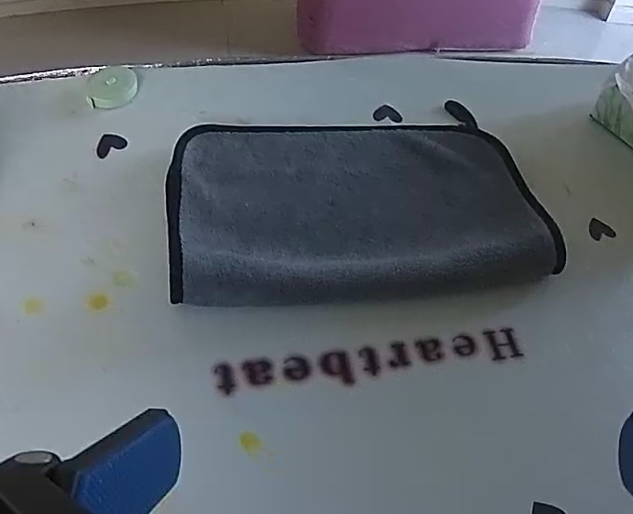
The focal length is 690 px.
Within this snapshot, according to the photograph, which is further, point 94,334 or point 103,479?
point 94,334

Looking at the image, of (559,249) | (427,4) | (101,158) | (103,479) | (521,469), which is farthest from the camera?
(427,4)

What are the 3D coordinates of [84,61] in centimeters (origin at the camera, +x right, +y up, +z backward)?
(-66.7, 54.6, -181.0)

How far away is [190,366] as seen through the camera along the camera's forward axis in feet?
1.465

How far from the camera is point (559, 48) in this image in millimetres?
2137

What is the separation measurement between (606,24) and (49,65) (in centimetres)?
194.3

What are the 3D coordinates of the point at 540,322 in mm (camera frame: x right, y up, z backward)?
(168, -49, -494)

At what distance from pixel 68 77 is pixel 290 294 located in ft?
1.101

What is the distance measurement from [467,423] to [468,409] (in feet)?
0.038

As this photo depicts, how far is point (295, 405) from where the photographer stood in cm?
43.6

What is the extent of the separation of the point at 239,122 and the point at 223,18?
1.525 metres

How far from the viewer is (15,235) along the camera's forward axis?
1.642ft

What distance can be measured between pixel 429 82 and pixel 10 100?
415 millimetres

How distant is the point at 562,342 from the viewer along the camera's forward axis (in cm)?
48.5

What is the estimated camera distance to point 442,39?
6.492 ft

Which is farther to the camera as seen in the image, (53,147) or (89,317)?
(53,147)

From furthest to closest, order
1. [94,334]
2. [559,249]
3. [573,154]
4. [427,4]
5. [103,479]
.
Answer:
1. [427,4]
2. [573,154]
3. [559,249]
4. [94,334]
5. [103,479]

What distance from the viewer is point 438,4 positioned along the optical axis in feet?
6.166

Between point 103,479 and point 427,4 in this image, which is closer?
point 103,479

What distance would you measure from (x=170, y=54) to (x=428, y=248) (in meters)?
1.550

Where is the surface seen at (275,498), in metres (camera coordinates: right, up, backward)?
(-0.027, -0.145, -0.394)

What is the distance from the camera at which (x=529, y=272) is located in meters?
0.501

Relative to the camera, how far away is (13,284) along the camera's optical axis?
471 mm
